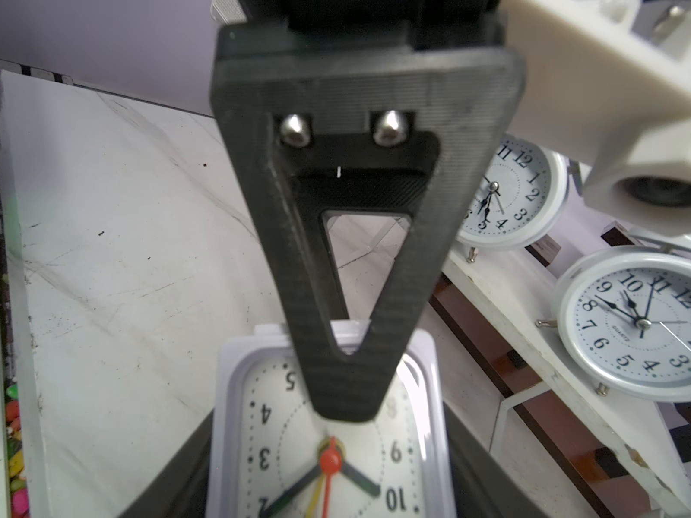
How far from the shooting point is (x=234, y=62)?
60mm

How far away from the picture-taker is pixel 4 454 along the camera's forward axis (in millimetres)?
152

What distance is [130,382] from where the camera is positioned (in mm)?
199

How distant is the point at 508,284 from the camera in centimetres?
24.8

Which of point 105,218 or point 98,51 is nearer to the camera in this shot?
point 105,218

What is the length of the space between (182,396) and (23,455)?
0.082m

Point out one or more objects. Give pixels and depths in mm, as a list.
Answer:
- twin-bell clocks (645, 322): 184 mm
- white square clock (395, 452): 71 mm

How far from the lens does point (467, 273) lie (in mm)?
219

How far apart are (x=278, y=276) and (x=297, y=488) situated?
46 mm

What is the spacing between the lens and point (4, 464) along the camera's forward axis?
150mm

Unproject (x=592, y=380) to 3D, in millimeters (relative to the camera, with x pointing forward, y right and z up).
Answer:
(218, 174, -81)

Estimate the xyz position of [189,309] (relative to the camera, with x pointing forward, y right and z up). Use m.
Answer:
(0.255, -0.141, -0.043)

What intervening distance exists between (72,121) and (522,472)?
65.3 cm

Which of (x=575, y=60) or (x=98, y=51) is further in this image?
(x=98, y=51)

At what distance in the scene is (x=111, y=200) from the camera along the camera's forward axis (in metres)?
0.277

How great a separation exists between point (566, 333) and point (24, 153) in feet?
1.556

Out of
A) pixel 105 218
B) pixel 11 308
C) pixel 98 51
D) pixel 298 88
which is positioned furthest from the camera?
pixel 98 51

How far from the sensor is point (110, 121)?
342 mm
